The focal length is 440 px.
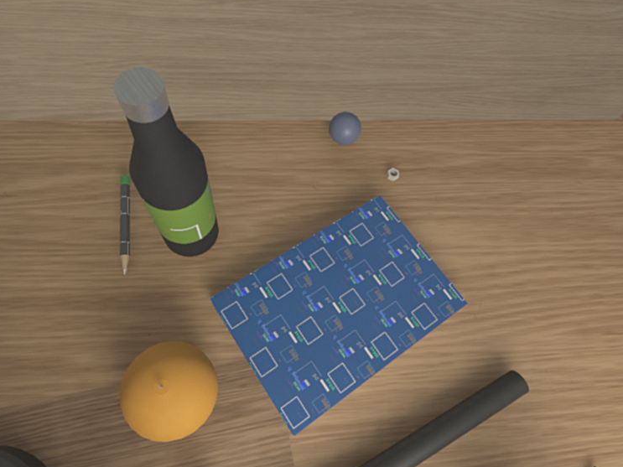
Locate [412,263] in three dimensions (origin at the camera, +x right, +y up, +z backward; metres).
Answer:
(0.109, -0.032, -0.469)

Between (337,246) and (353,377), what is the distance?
0.13 metres

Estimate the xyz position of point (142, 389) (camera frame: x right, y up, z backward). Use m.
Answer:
(-0.133, -0.123, -0.343)

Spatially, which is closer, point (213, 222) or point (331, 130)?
point (213, 222)

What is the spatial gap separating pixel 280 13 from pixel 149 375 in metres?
1.69

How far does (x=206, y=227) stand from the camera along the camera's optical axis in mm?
423

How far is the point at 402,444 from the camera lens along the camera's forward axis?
0.40m

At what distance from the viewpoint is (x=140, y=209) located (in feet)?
1.57

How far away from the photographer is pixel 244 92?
1550 mm

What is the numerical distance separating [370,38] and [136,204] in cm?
150.8

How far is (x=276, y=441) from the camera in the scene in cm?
40.7

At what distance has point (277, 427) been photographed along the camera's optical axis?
0.41 m

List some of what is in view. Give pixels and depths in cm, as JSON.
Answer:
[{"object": "book", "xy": [335, 310], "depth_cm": 43.9}, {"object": "pencil", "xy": [125, 220], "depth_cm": 46.3}, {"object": "bottle", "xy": [167, 165], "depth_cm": 31.7}, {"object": "ball", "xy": [345, 128], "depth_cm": 51.0}]

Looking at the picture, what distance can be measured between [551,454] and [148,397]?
1.254 feet

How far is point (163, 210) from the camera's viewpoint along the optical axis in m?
0.36

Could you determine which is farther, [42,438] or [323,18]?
[323,18]

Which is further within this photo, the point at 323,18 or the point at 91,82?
the point at 323,18

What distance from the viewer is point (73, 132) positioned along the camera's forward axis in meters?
0.51
